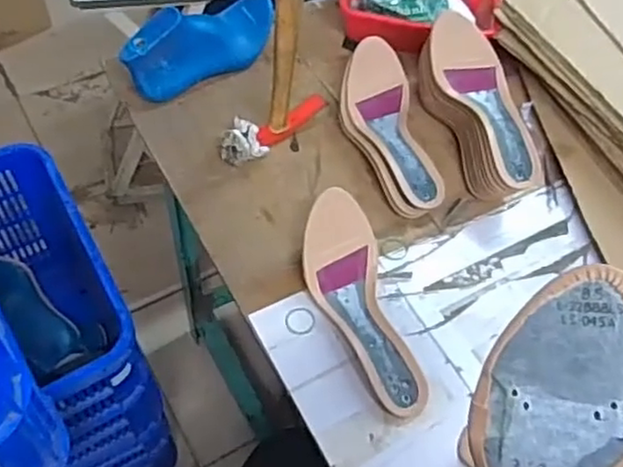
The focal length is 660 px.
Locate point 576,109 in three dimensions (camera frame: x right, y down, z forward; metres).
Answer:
(0.334, -0.156, 0.828)

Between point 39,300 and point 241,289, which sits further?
point 39,300

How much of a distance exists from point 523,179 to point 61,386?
0.604 m

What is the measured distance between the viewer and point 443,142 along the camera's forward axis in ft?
2.810

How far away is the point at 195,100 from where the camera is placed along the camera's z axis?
34.67 inches

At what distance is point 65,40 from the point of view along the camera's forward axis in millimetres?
2117

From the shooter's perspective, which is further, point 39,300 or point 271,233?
point 39,300

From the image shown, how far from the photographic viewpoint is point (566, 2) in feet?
2.963

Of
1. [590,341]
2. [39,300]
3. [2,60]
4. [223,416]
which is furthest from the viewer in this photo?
[2,60]

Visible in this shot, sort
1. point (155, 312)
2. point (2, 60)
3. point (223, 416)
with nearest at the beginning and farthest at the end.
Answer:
point (223, 416)
point (155, 312)
point (2, 60)

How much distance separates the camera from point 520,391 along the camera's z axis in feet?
1.130

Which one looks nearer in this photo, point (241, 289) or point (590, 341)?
point (590, 341)

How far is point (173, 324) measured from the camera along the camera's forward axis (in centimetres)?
158.1

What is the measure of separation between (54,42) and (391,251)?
1751mm

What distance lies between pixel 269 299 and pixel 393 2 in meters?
0.449

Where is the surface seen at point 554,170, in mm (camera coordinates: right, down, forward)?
(308, -79, 832)

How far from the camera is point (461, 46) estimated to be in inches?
31.98

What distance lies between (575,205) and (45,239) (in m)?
0.888

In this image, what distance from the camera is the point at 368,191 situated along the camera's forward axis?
2.657 ft

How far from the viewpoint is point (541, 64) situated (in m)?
0.863

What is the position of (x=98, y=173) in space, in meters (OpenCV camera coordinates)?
(-0.600, -0.170, 1.858)

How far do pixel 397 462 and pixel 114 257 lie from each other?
1258 mm

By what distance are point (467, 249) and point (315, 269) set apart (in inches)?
7.39
